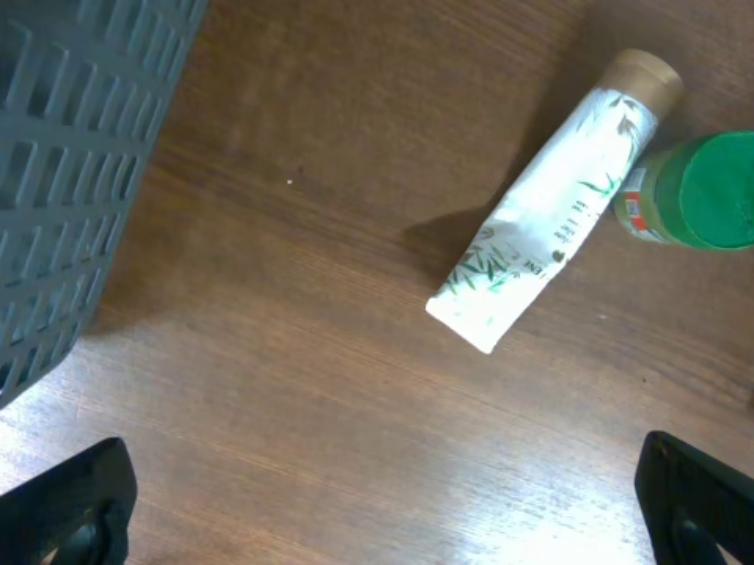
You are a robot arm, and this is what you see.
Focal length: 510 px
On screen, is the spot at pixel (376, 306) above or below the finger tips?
above
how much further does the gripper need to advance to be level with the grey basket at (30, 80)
4.7in
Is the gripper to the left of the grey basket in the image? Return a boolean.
false
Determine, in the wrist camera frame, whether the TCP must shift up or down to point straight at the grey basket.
up
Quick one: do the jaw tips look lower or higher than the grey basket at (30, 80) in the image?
lower
